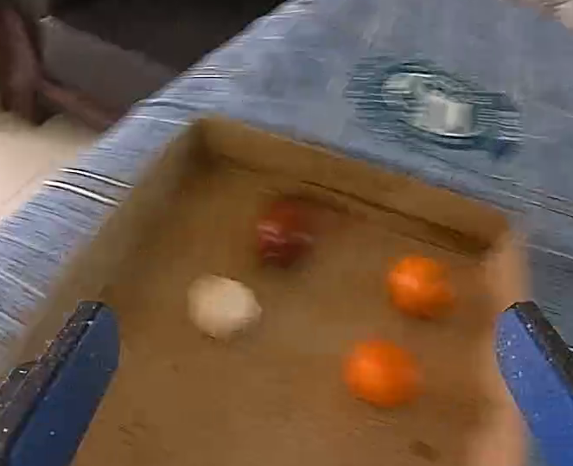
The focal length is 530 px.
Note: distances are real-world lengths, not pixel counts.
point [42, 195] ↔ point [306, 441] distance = 20.2 cm
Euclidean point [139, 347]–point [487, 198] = 25.9 cm
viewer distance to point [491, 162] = 39.3 cm
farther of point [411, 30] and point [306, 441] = point [411, 30]
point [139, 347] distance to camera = 24.3 cm
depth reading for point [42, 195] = 29.4 cm
